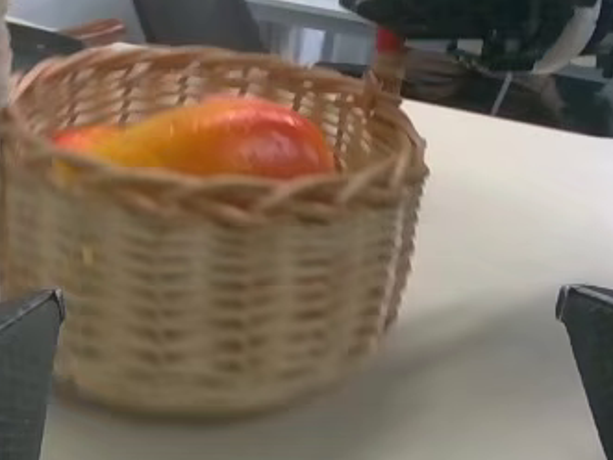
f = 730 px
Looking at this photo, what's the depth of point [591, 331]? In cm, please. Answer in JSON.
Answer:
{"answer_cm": 9.6}
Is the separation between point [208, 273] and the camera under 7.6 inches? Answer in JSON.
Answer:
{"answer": false}
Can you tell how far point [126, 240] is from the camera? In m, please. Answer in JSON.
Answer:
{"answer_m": 0.247}
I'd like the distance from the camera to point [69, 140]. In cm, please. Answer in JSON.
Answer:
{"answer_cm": 31.8}
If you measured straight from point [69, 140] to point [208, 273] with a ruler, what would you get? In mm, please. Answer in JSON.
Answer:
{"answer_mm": 111}
